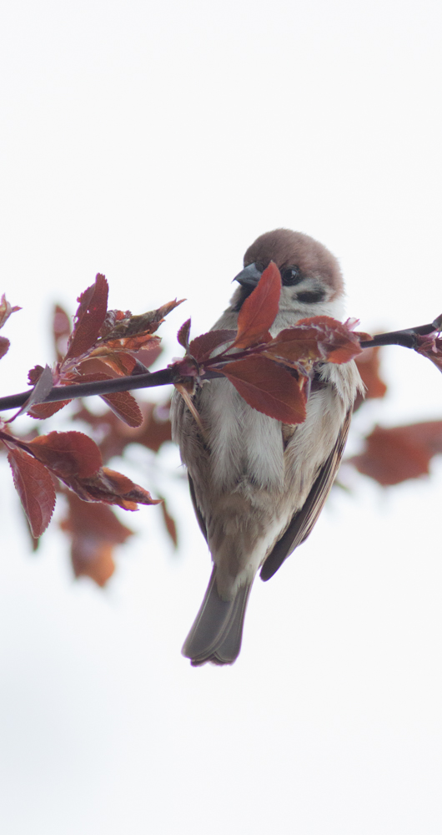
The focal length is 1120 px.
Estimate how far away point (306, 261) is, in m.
0.374
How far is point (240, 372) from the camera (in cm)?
20.2
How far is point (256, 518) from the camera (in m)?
0.329
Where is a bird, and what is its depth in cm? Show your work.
Position in the image: (261, 449)
Opposite edges: (214, 663), (308, 235)
Apparent size = sqrt((308 - 214)^2 + (663 - 235)^2) = 438 px
Real size ≈ 13.0 cm
Distance = focal length * real size / apparent size = 1120 * 13.0 / 438 = 33.2 cm
